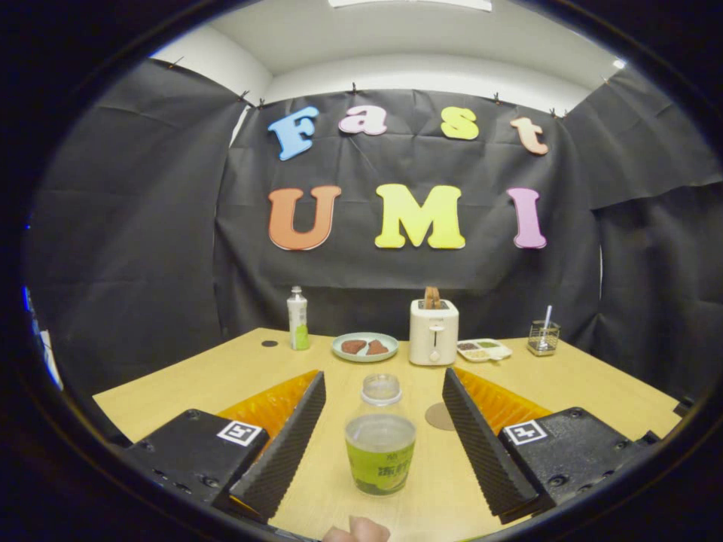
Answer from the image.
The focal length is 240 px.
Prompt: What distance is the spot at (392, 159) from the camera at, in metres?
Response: 0.86 metres.

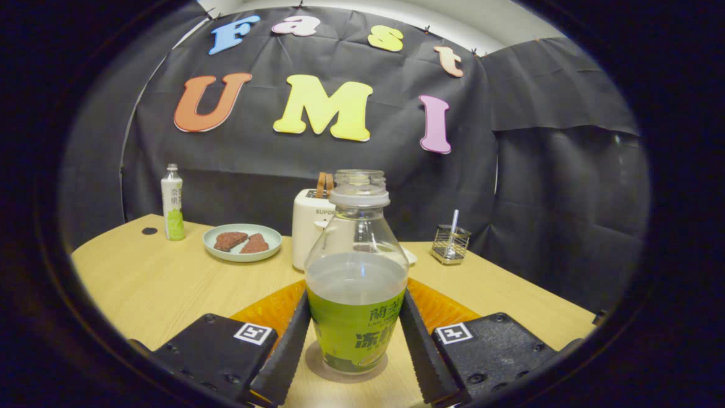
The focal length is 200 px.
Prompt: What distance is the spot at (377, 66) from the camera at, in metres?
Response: 0.61 metres.

